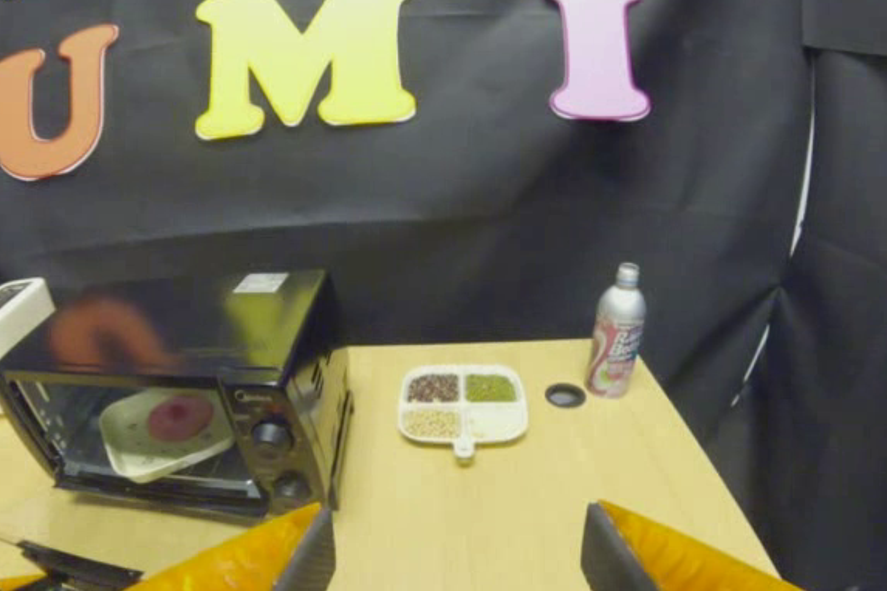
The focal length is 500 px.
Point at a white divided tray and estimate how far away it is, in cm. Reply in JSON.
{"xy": [455, 423], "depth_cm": 56.5}
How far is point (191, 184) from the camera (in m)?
0.68
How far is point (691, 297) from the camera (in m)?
0.81
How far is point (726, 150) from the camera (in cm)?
69.2
